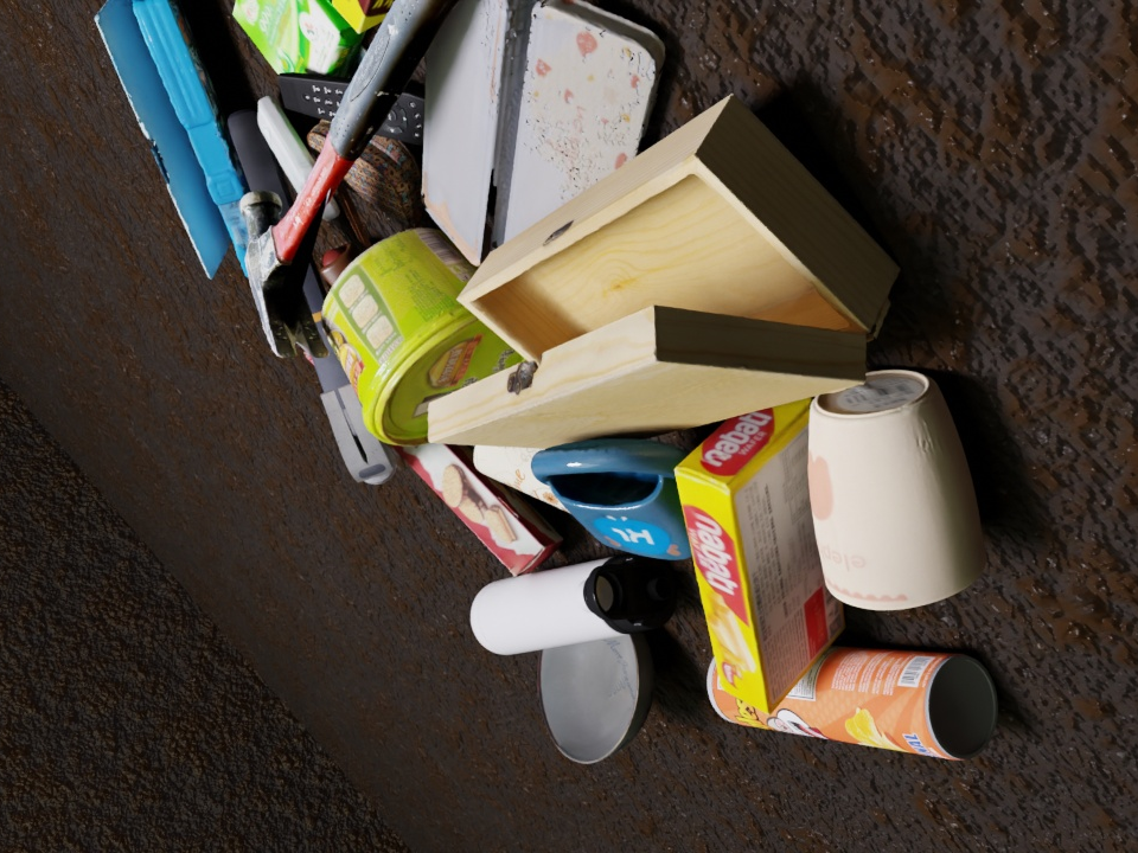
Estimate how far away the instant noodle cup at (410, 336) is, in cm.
77.1
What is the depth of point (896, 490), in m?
0.534
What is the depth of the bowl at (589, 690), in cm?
97.4
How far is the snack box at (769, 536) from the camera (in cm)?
67.1
